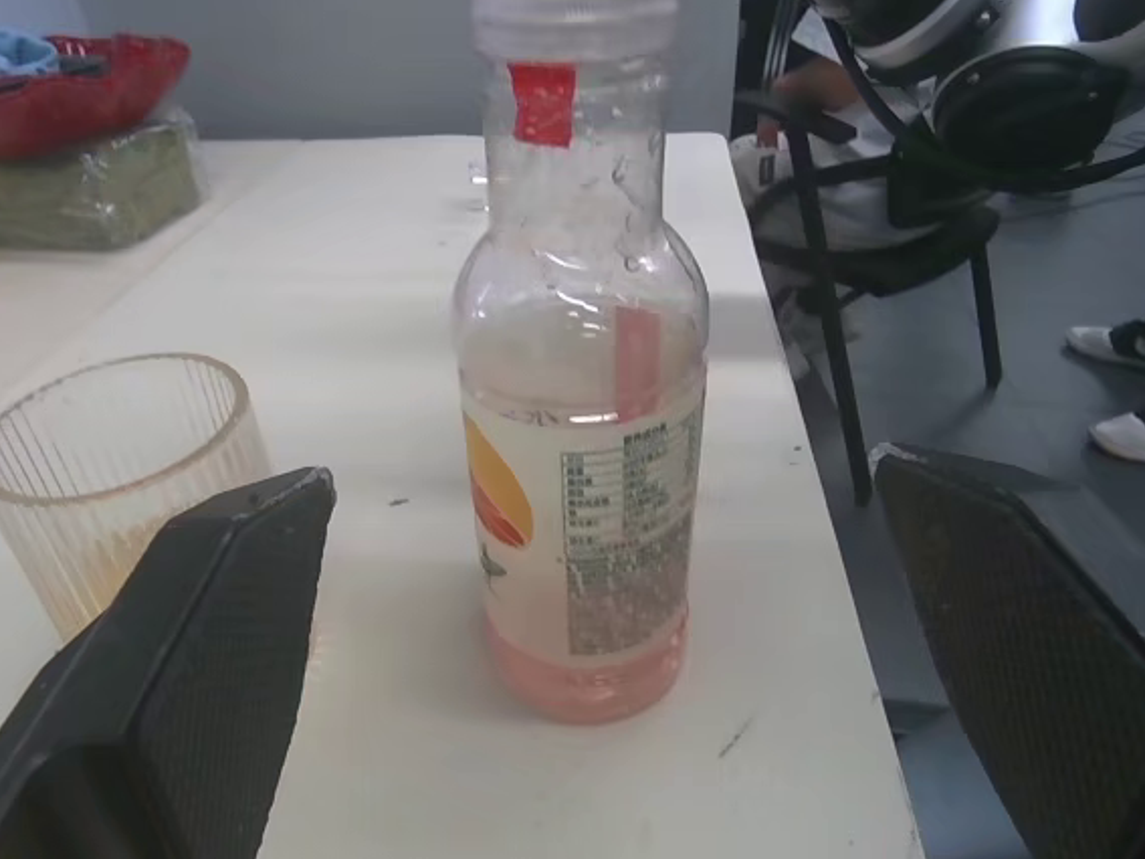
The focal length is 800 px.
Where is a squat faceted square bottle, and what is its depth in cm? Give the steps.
Position in the image: (582, 318)
Endpoints: (453, 328), (707, 328)
Apparent span = 707 - 453 = 254 px
Actual span ≈ 5.7 cm
Depth = focal length · actual span / apparent span = 800 · 5.7 / 254 = 18.0 cm
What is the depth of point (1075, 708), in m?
0.065
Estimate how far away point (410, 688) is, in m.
0.241
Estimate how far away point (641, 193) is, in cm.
16.4
